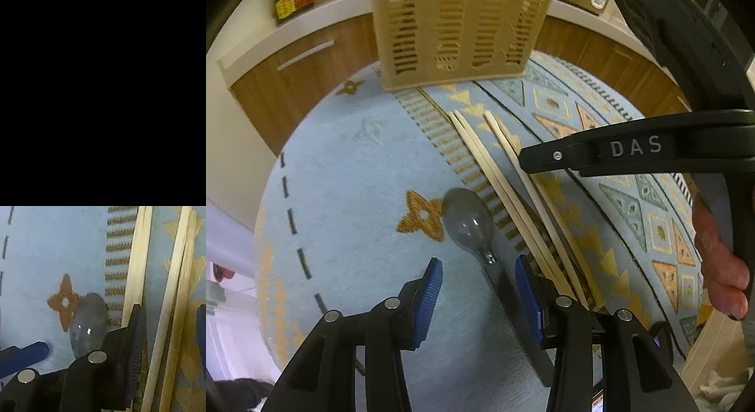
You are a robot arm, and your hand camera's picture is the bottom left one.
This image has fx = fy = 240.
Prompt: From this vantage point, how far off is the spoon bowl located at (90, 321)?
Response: 7.1 inches

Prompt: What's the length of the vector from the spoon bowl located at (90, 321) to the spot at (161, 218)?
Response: 3.6 inches

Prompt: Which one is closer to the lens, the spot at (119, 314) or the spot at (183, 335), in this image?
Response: the spot at (183, 335)

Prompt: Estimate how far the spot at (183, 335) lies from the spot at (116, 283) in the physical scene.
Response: 2.4 inches

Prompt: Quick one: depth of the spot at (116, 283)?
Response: 6.7 inches

